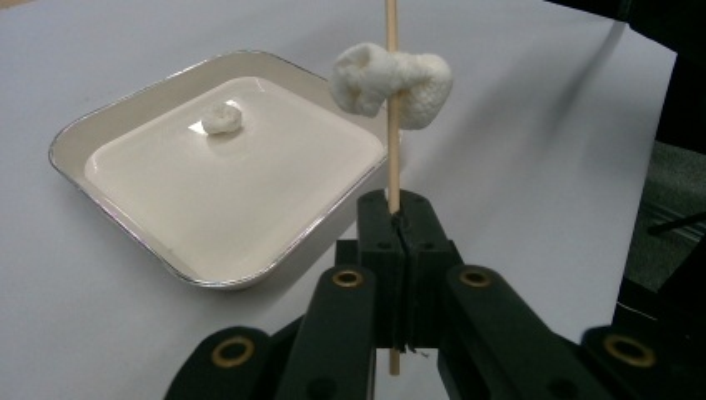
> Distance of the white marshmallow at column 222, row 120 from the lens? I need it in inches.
Close to 8 in.
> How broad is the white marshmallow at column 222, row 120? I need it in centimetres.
That'd be about 2 cm.
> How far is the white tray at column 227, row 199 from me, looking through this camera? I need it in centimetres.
The depth is 19 cm.
